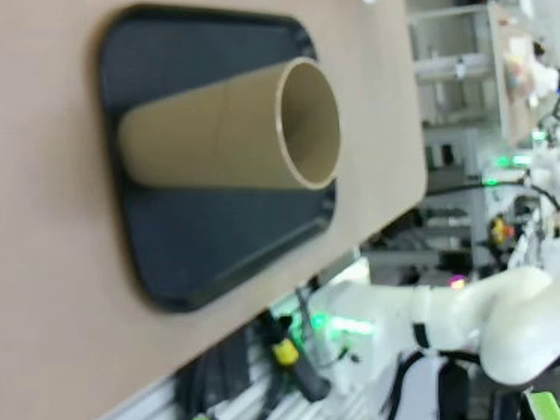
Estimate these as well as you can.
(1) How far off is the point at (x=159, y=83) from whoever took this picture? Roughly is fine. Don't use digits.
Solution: forty-five centimetres
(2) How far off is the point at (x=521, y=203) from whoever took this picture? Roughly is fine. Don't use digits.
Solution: two hundred fifty-three centimetres
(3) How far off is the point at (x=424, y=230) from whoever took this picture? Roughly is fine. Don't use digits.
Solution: two hundred seventy-seven centimetres
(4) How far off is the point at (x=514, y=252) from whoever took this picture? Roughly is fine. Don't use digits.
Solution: two hundred thirty-three centimetres
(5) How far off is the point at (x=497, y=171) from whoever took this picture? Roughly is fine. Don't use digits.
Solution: two hundred twenty-six centimetres
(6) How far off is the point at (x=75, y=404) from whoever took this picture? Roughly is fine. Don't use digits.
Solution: thirty-seven centimetres
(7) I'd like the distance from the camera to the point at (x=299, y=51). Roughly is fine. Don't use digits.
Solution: sixty-five centimetres
